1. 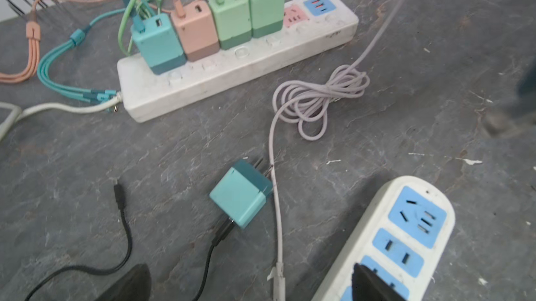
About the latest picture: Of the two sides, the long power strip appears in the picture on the right.
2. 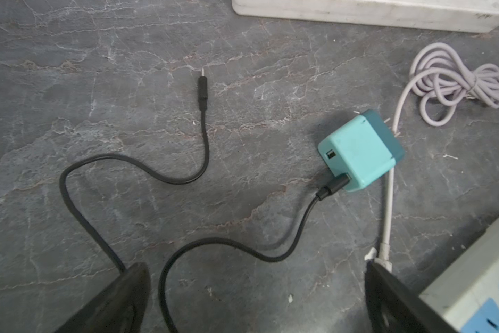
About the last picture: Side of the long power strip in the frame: right.
